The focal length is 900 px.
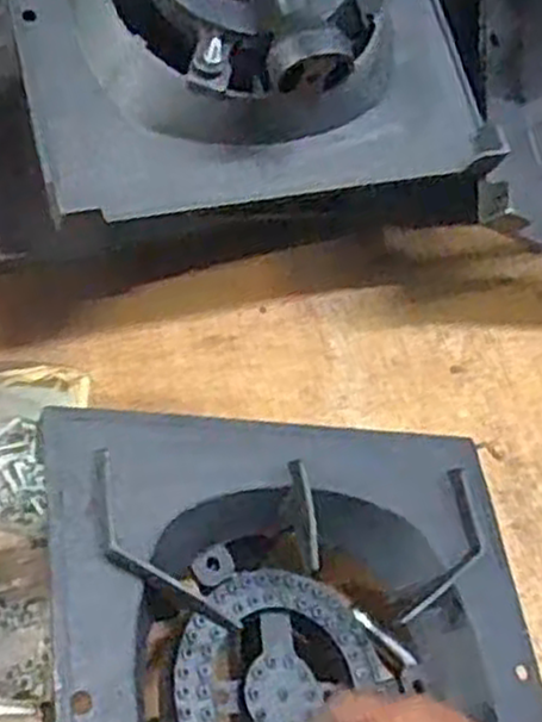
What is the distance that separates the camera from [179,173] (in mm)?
549

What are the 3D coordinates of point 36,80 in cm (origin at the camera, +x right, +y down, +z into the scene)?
(-14.2, -17.0, 52.9)

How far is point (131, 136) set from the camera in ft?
1.777

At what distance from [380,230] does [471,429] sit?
0.642ft

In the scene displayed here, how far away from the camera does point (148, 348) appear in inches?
26.61

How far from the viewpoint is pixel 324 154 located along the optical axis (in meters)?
0.586

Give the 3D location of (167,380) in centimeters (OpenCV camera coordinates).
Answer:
(-7.7, 1.4, 65.9)

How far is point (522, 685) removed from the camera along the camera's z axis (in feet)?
1.792

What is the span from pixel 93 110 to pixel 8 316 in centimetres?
20.9

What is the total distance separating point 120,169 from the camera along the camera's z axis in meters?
0.531

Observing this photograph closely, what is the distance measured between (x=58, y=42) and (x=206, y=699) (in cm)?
39.3

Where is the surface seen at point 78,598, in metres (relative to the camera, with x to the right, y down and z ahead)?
(-0.094, 0.116, 0.435)

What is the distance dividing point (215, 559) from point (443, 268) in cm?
37.1

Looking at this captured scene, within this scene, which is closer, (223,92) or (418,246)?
(223,92)

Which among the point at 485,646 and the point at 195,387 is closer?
the point at 485,646

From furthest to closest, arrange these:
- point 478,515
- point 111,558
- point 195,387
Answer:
1. point 195,387
2. point 478,515
3. point 111,558

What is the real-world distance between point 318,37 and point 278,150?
101 millimetres

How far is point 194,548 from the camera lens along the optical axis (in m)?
0.522

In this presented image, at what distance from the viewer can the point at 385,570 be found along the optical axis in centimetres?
55.9

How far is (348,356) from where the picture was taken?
70.1 cm

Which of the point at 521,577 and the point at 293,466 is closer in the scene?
the point at 293,466

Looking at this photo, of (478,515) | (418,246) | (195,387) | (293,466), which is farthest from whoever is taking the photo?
(418,246)

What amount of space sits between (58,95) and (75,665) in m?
0.325
